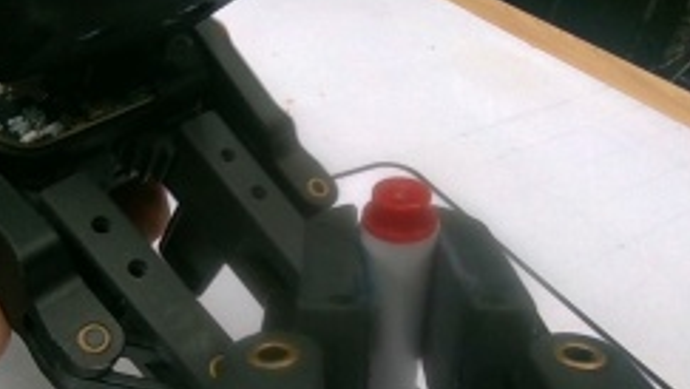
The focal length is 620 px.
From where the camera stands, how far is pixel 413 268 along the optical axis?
0.290ft

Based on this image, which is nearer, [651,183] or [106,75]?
[106,75]

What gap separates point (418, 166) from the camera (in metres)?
0.360

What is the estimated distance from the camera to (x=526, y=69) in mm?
480

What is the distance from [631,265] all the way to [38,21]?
0.941ft

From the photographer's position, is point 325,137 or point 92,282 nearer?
point 92,282

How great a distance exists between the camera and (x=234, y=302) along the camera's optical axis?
0.257 meters

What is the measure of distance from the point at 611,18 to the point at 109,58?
178.5cm

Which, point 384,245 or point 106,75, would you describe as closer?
point 384,245

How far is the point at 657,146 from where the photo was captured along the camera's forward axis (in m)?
0.402

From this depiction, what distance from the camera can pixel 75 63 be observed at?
5.03 inches

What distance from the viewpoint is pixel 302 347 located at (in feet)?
0.223

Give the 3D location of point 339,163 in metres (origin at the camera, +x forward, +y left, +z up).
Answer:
(0.354, 0.003, 0.017)

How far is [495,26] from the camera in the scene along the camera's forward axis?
54.5 centimetres

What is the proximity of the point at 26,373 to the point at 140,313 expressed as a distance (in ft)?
0.460

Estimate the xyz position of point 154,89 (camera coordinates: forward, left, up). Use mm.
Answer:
(139, 42, 23)

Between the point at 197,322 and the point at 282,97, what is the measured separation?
0.996ft

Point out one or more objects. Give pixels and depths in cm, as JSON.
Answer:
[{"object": "white marker", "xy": [393, 327], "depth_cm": 9.3}]
